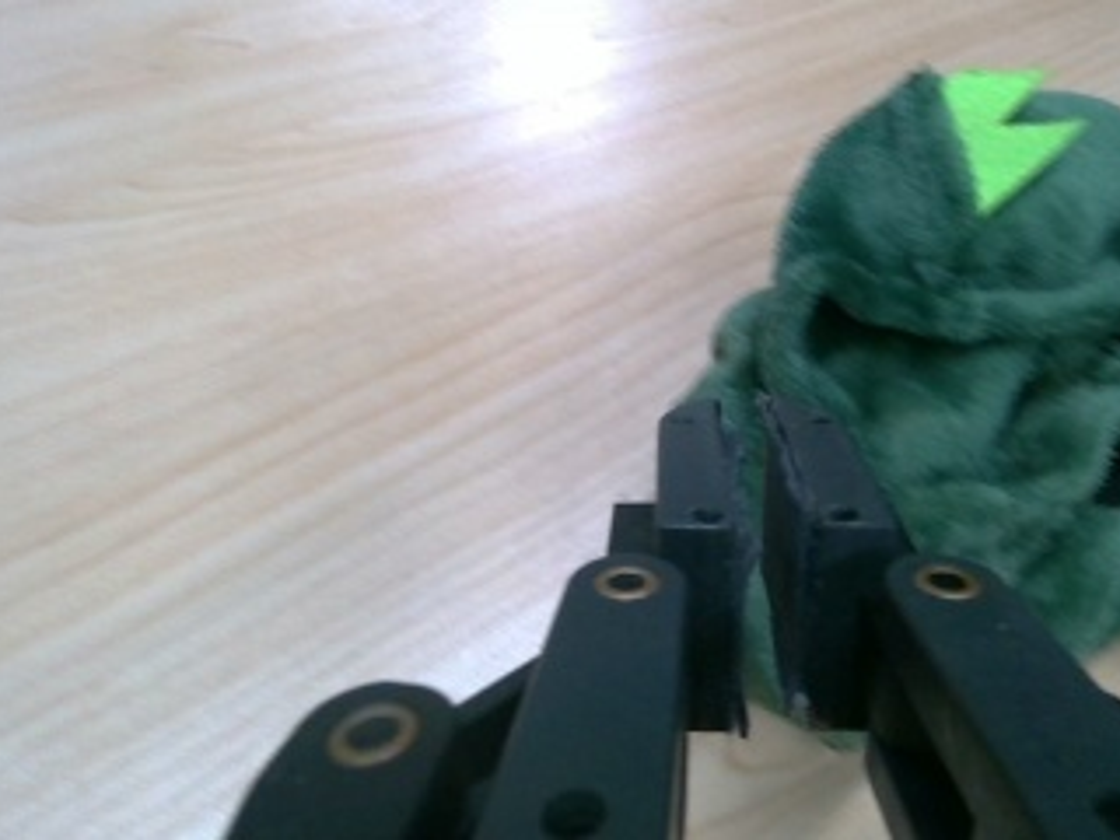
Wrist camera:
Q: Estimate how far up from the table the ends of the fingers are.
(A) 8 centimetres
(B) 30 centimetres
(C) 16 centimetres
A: A
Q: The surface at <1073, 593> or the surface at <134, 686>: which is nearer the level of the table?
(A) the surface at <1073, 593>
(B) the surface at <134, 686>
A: B
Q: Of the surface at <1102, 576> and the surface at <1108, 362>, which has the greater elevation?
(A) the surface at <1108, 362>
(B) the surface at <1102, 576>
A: A
